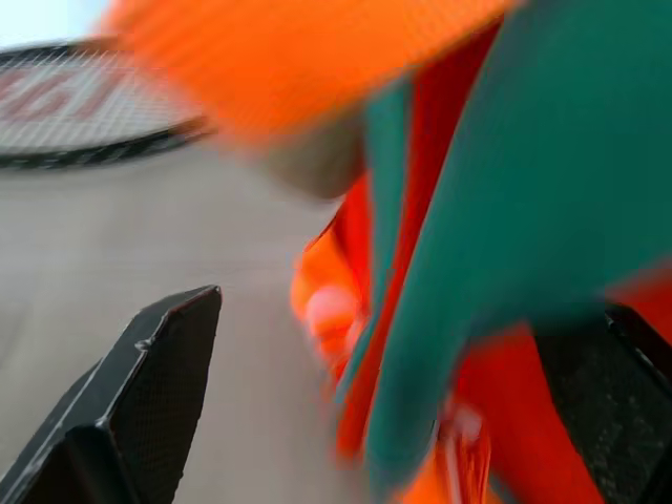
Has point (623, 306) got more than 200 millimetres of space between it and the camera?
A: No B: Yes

A

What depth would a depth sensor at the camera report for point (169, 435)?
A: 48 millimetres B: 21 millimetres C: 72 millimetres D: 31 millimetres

C

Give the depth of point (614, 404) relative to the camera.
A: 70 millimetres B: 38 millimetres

A

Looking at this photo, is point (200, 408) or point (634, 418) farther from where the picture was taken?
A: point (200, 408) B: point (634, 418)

A

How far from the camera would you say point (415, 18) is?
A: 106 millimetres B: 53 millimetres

B

